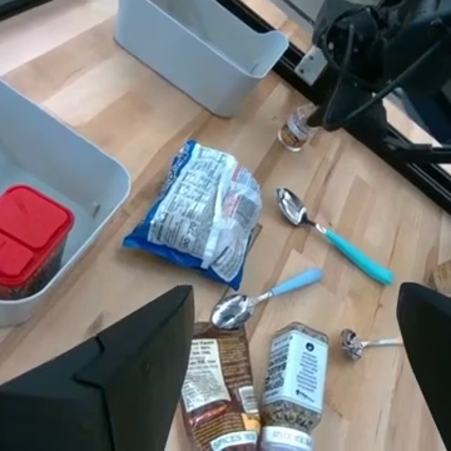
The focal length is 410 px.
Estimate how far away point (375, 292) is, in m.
0.517
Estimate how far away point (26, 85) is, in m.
0.410
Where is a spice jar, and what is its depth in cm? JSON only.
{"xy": [291, 409], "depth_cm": 33.9}
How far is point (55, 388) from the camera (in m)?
0.057
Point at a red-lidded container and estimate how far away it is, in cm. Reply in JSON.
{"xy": [8, 248], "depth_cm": 24.8}
